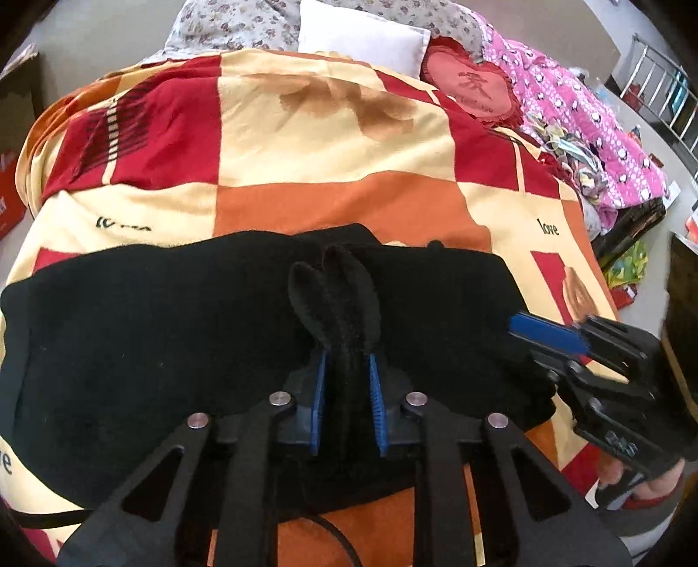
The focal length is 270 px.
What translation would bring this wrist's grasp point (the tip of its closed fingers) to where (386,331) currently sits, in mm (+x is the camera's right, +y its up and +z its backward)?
(20, 12, 0)

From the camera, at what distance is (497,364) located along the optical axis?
139 millimetres

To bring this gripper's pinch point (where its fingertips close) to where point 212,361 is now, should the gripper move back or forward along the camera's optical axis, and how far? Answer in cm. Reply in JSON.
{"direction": "back", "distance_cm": 2.5}

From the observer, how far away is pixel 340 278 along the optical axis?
0.11 meters

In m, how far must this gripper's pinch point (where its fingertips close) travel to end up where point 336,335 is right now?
0.03

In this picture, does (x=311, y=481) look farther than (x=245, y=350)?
No

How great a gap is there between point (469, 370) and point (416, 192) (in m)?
0.18

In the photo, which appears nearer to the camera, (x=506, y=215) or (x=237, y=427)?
(x=237, y=427)

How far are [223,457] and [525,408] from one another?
183 mm

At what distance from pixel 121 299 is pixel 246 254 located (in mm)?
74

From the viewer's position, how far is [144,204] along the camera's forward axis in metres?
0.17

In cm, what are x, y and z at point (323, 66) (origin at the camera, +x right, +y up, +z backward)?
(-3.3, 32.3, -29.8)

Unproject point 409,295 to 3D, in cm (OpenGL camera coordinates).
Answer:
(3.3, -0.5, -13.6)

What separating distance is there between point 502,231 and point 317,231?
22.7cm

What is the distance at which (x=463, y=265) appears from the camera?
0.538ft

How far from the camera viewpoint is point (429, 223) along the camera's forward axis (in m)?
0.23

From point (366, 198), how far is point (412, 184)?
0.06 m

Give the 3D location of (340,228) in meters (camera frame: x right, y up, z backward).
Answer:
(-0.003, 0.036, -0.170)

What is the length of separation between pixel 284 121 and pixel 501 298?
245 millimetres

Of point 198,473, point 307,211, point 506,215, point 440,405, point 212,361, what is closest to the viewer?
point 198,473

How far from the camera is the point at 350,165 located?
239 mm

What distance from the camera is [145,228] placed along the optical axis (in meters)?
0.16

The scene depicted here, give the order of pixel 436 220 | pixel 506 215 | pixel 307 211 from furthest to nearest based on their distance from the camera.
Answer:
pixel 506 215 > pixel 436 220 > pixel 307 211

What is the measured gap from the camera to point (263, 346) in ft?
0.37

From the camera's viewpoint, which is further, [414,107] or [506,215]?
[506,215]

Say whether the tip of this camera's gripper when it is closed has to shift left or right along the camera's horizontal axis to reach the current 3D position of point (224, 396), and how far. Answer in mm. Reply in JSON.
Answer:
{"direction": "left", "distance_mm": 53}

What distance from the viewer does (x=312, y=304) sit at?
0.374 feet
